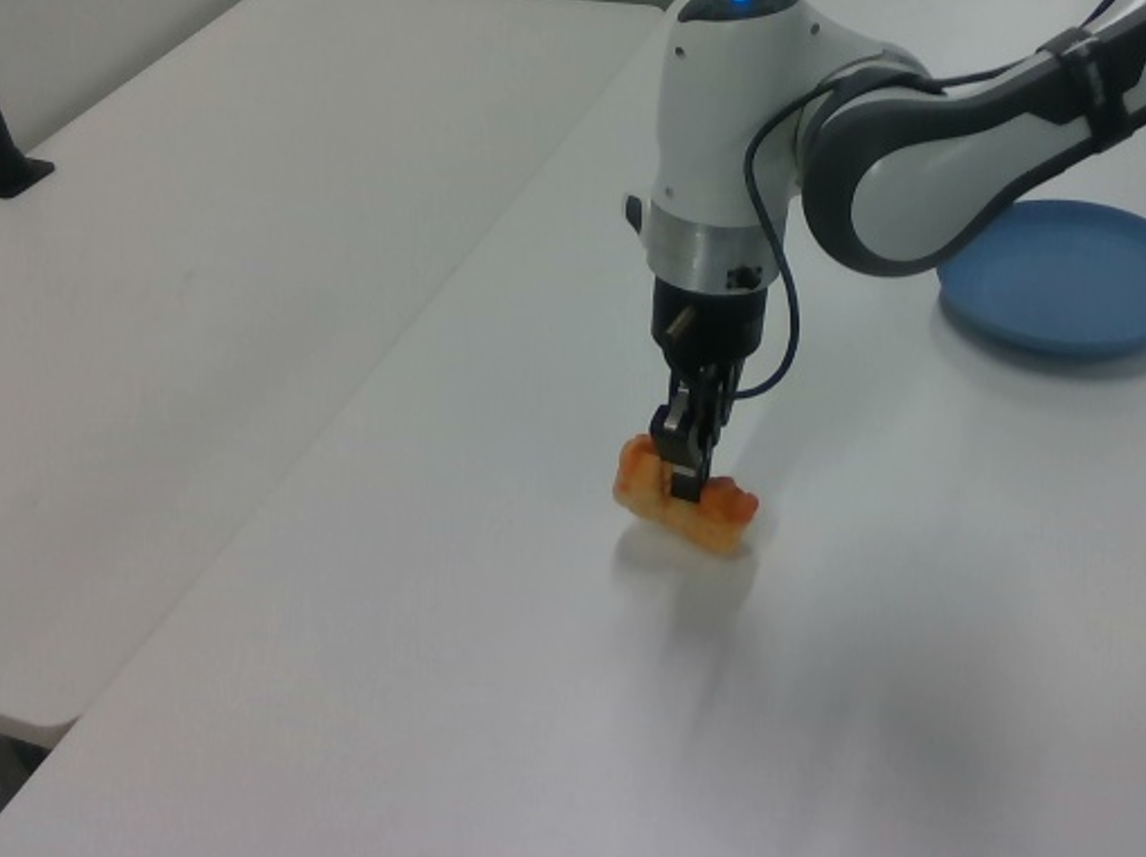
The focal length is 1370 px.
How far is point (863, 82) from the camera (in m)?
0.784
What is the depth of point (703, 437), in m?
0.929
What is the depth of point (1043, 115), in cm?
72.7
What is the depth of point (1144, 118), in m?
0.741
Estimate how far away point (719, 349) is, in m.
0.878
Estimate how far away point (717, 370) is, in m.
0.921
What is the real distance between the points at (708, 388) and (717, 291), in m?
0.087
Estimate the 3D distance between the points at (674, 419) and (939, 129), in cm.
26.8
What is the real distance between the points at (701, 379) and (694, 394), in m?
0.011
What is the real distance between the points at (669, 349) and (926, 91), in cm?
23.5
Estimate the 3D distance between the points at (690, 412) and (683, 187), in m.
0.161
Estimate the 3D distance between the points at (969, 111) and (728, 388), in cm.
28.4
